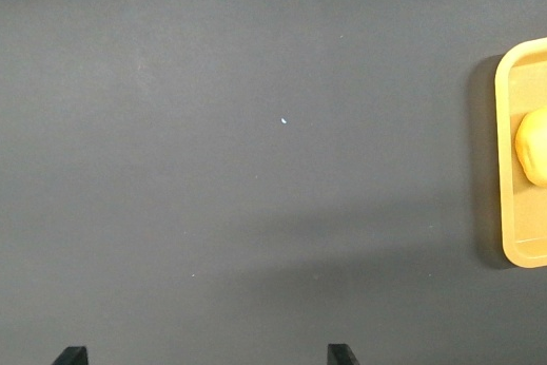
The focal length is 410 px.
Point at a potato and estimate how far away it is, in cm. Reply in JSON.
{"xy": [544, 145], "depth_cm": 44.6}
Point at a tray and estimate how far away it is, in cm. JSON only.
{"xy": [507, 244], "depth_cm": 49.3}
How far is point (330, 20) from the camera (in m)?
0.463
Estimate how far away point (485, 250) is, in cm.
51.9
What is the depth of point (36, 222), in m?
0.519
